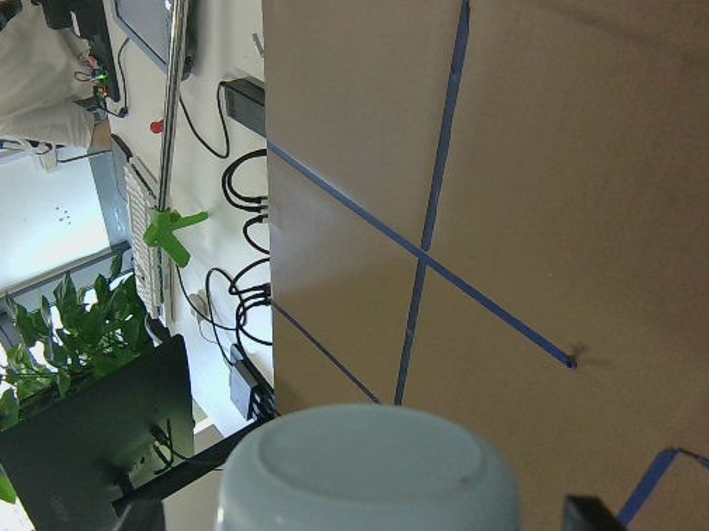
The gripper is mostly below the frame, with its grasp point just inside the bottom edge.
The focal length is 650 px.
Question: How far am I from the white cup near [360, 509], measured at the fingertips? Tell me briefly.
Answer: The gap is 46 mm.

